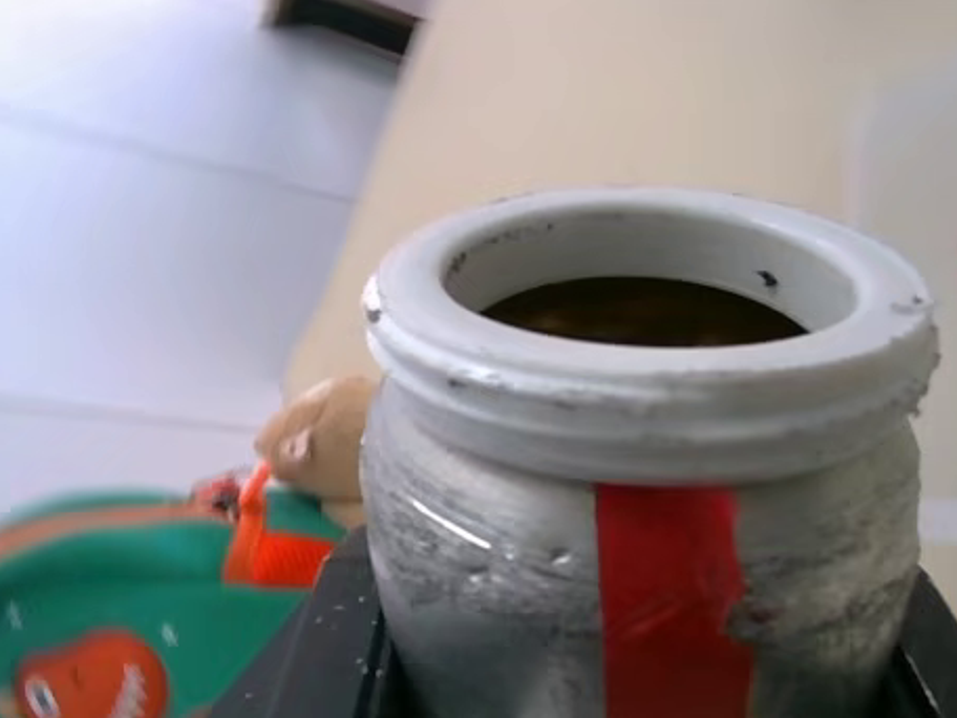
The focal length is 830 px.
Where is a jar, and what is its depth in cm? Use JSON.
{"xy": [643, 498], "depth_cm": 5.4}
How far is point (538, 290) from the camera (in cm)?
7.1
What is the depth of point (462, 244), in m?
0.066
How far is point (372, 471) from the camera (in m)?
0.064
